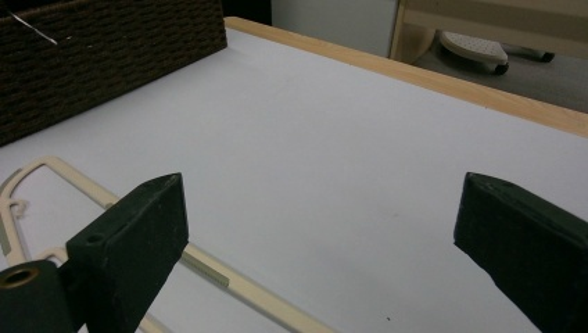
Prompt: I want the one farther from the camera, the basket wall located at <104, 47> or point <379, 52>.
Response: point <379, 52>

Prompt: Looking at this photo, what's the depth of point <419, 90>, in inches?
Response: 16.0 inches

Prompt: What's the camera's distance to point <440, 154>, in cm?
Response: 31.5 centimetres

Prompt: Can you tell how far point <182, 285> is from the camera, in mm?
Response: 225 millimetres

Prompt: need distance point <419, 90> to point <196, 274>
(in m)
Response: 0.354 metres

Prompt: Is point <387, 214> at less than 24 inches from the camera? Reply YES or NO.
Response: YES

